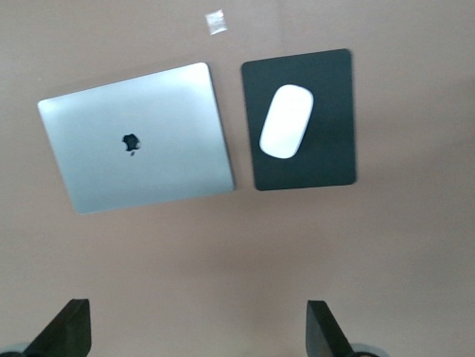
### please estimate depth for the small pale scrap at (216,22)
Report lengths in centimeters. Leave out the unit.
53.9

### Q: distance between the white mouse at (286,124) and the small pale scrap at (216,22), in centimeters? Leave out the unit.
18.5

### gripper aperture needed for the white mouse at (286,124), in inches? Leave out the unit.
2.5

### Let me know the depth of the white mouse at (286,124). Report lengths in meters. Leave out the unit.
0.567

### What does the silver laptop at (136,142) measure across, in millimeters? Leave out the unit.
207

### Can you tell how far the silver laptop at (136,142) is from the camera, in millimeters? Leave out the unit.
605

